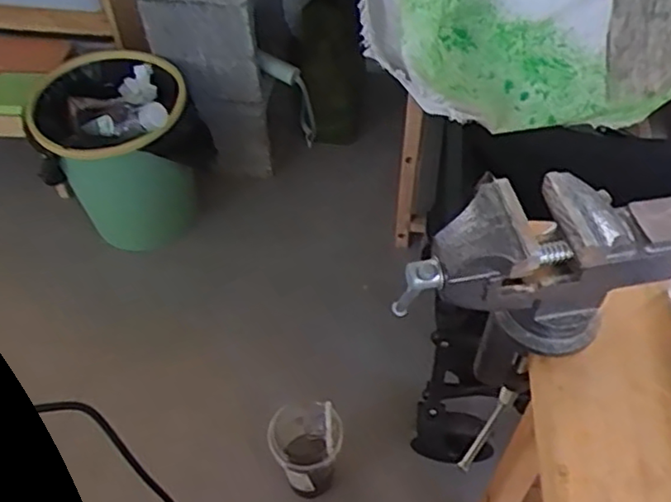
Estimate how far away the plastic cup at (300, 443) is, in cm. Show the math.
Edge pixels: (307, 401), (307, 498)
True span: about 12.6 cm
Apparent span = 498 - 401 = 97 px
Focal length: about 660 px
Distance from the camera = focal length * true span / apparent span = 660 * 12.6 / 97 = 85.7 cm
